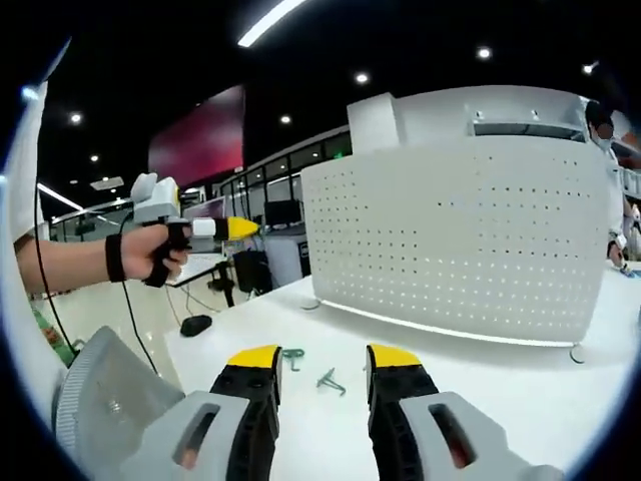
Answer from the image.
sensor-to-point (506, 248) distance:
25.3 cm
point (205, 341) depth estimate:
40.5 cm
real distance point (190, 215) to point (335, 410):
96.8 cm
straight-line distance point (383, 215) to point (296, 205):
301.9 cm
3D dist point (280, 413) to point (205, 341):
28.2 cm
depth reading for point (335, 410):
22.8 cm
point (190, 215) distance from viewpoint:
84.9 cm
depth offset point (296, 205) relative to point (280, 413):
309.0 cm
